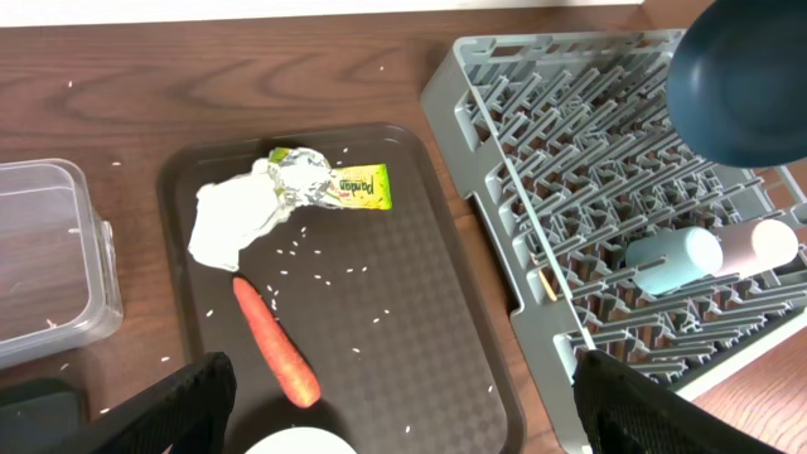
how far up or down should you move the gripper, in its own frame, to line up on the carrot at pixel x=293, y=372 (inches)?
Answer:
I'd say 8.0 inches down.
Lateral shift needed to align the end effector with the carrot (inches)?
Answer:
It's 4.0 inches left.
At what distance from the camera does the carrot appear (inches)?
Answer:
Approximately 14.3 inches.
